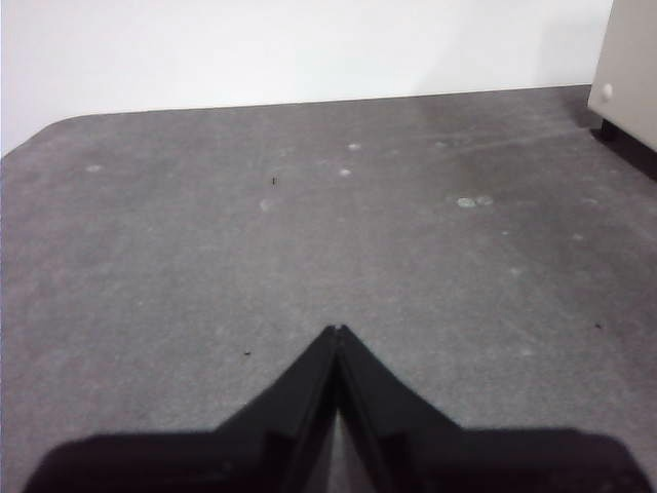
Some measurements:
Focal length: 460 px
The depth at point [412, 118] is 62.5 centimetres.
The depth of point [388, 195] is 44.8 centimetres.
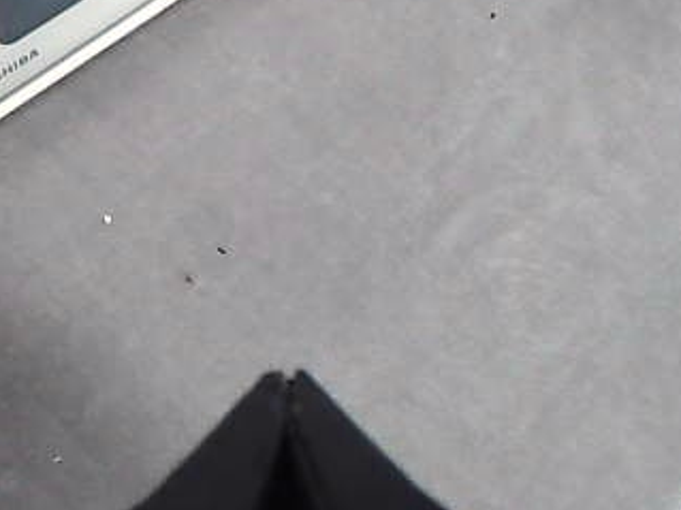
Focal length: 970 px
The depth at point [496, 353] is 50.8 centimetres.
The depth of point [334, 1] is 60.7 centimetres.
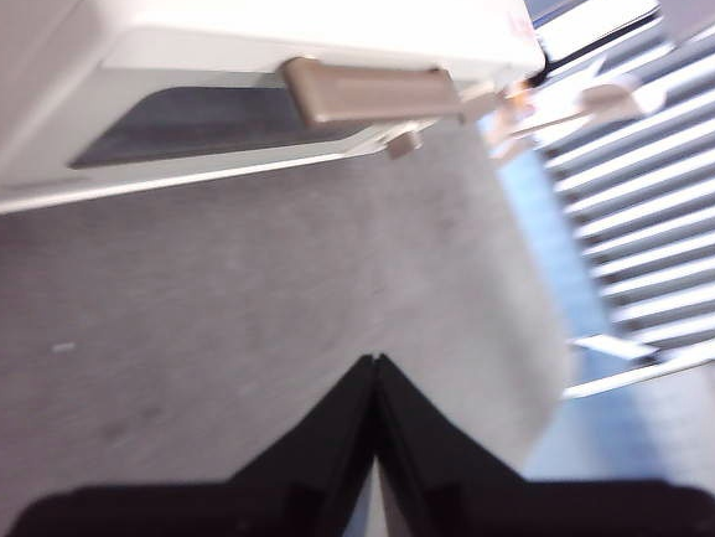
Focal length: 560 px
The depth at point [555, 525] is 5.2 centimetres.
The depth of point [185, 294] is 37.5 centimetres.
